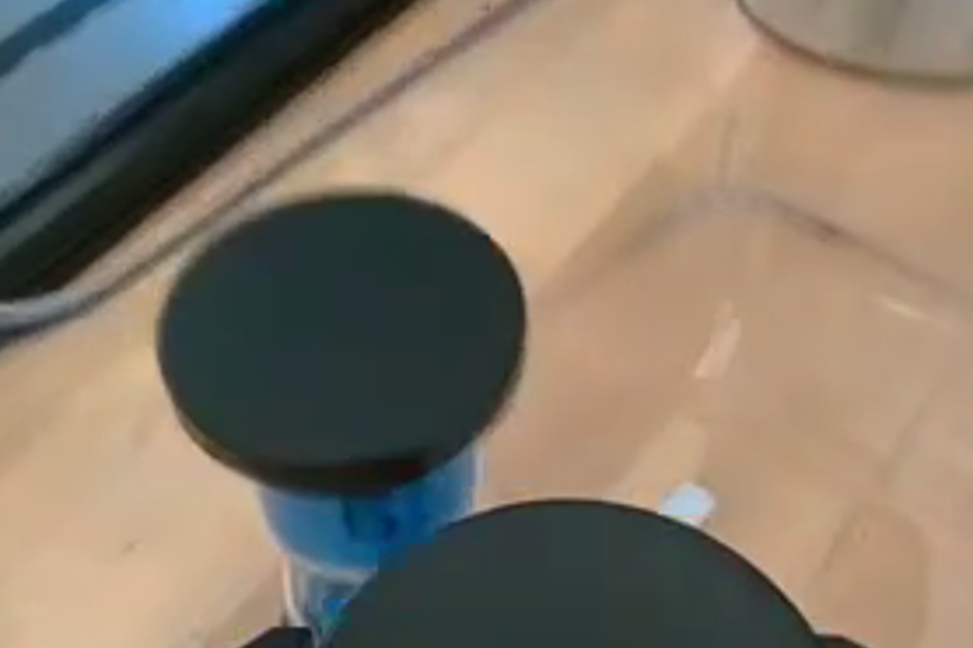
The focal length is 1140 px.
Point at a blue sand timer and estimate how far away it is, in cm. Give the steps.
Location: (348, 369)
Opposite edges: (220, 461), (522, 296)
Size in pixels = sqrt((522 - 220)^2 + (461 - 296)^2) = 344 px
Physical size: about 4.3 cm
Distance = focal length * physical size / size in pixels = 1140 * 4.3 / 344 = 14.2 cm
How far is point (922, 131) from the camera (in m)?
0.32
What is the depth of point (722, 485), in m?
0.25
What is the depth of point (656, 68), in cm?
33.5
